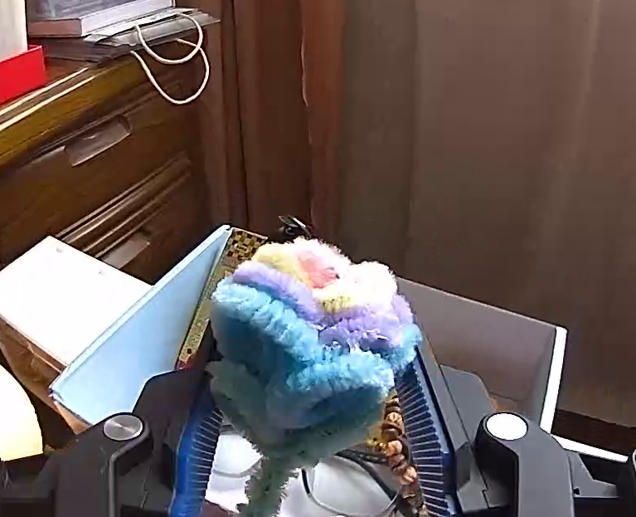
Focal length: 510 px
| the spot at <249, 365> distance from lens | 9.0 cm |
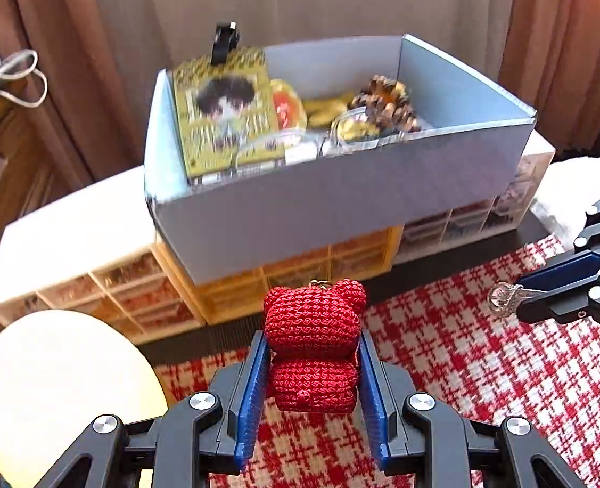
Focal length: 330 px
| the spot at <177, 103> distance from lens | 20.3 cm |
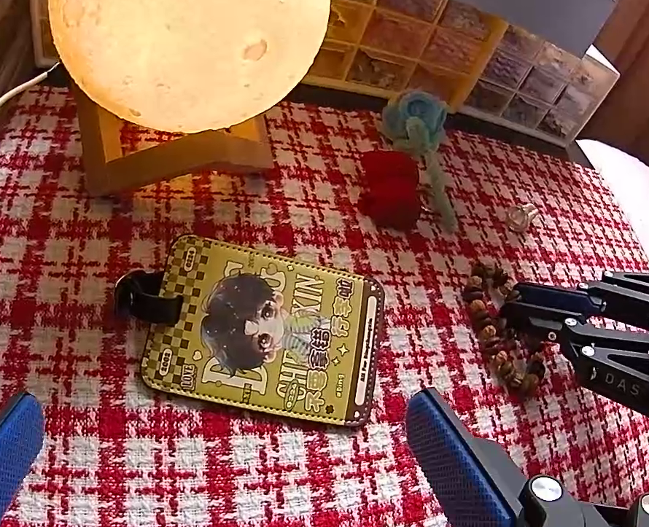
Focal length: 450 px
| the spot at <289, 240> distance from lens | 23.5 cm |
